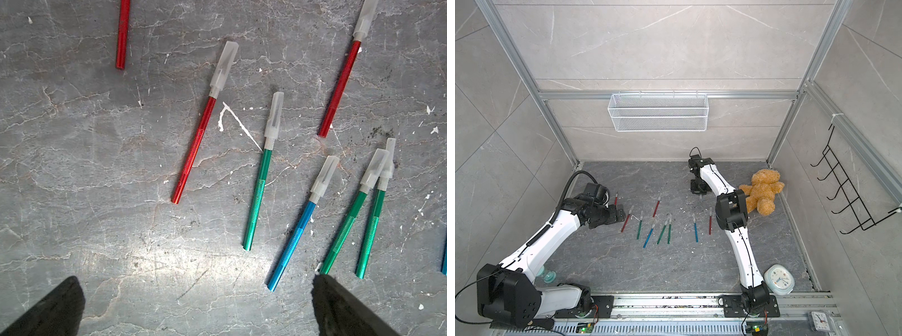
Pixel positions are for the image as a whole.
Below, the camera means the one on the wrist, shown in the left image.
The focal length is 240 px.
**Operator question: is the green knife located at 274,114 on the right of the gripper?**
yes

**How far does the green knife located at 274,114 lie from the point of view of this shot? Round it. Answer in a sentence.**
It's roughly 22 centimetres from the lens.

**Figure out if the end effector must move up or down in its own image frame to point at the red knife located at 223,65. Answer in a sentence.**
Head up to aim at the red knife located at 223,65.

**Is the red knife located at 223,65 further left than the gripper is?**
no

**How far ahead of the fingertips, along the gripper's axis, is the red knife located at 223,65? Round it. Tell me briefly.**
The red knife located at 223,65: 16 centimetres.

